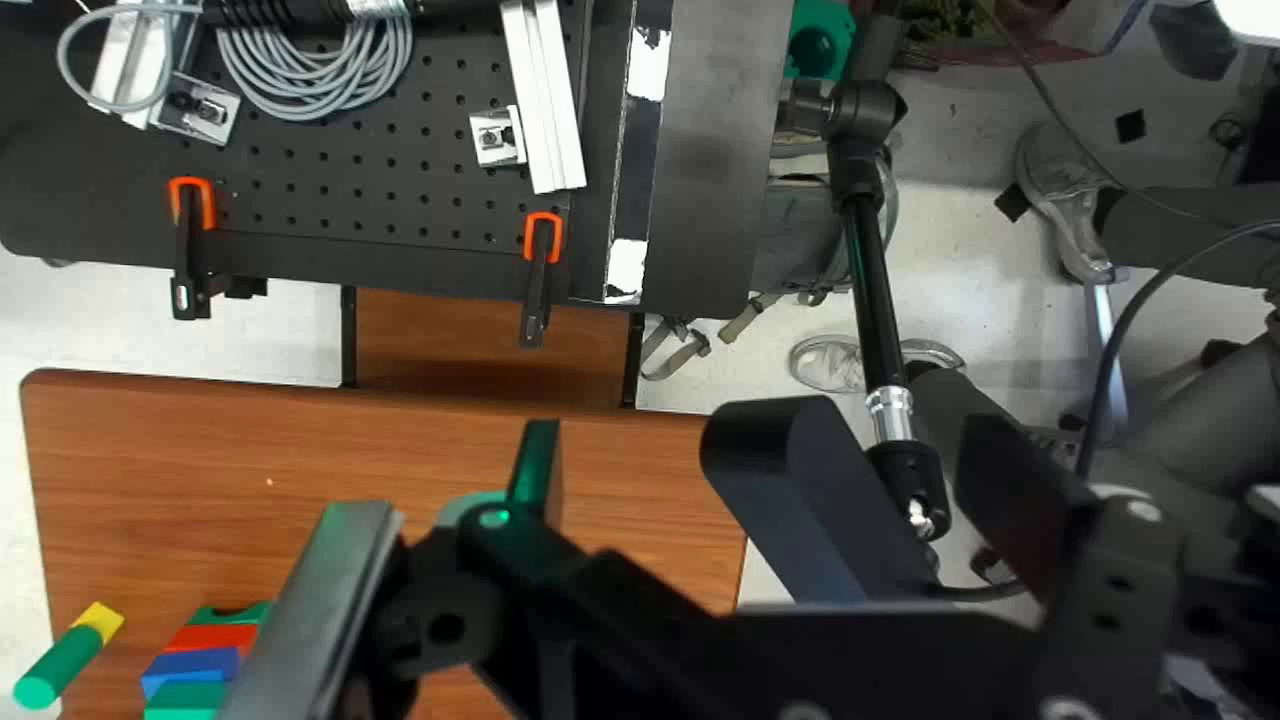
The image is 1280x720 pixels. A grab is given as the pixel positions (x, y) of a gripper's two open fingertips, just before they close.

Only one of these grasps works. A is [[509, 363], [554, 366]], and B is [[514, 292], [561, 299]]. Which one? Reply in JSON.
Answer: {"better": "B", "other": "misses"}

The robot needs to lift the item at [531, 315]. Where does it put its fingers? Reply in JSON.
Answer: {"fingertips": [[516, 275], [563, 280]]}

